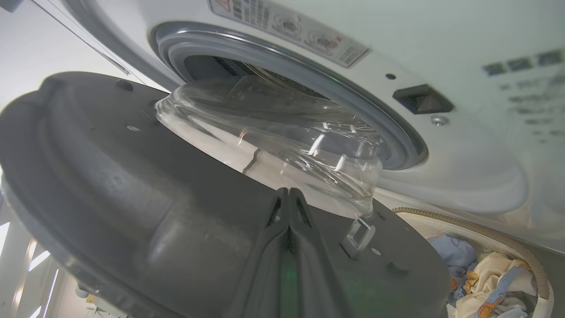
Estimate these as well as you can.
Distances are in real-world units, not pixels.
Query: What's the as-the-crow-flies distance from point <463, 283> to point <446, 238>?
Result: It comes to 3.1 inches.
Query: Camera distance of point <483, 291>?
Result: Around 12.5 inches.
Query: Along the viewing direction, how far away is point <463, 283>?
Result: Maybe 13.9 inches.
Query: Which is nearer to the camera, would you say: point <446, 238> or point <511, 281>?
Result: Going with point <511, 281>.
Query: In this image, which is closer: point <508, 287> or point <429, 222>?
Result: Point <508, 287>, I think.
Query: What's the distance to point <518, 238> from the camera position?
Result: That's 11.0 inches.
